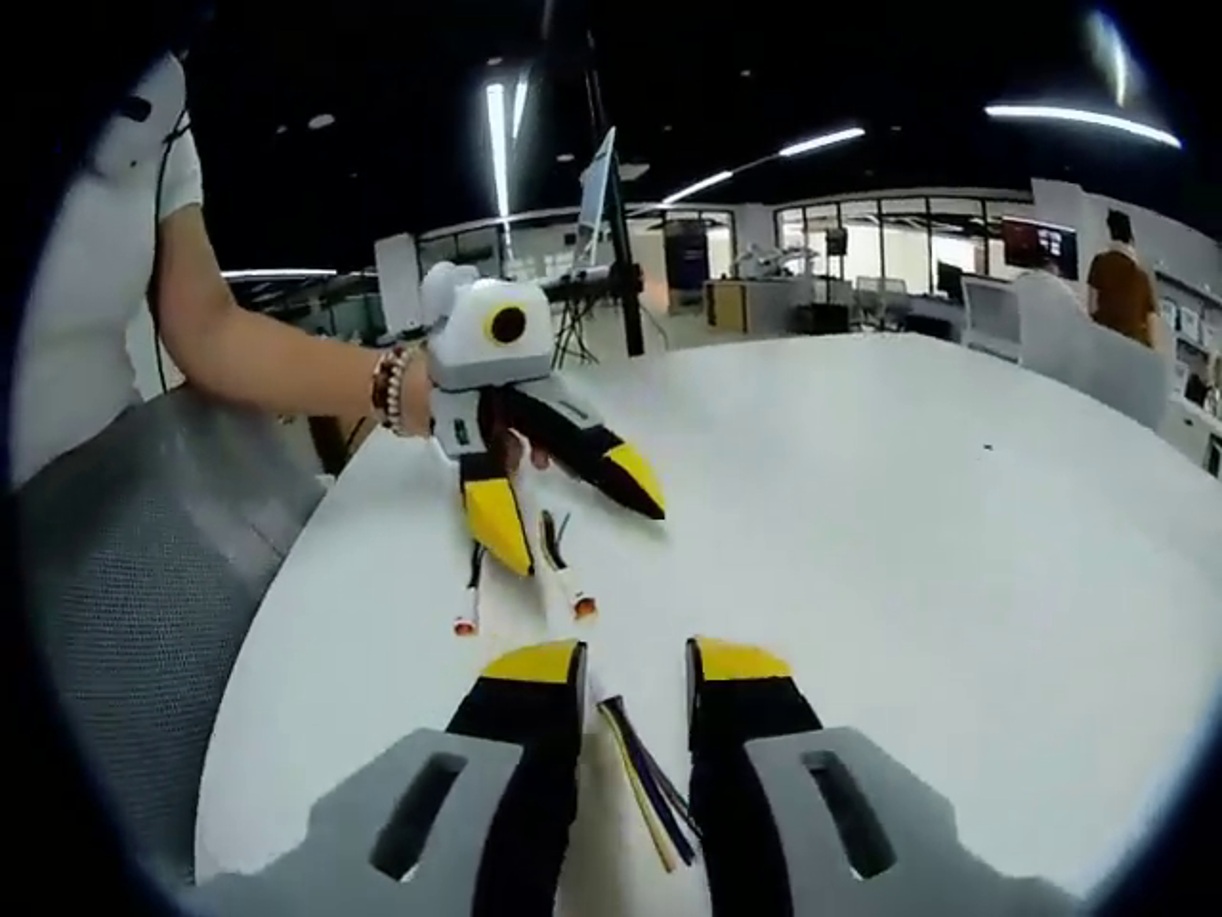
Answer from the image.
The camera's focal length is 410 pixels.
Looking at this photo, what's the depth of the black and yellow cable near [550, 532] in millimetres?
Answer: About 238mm.
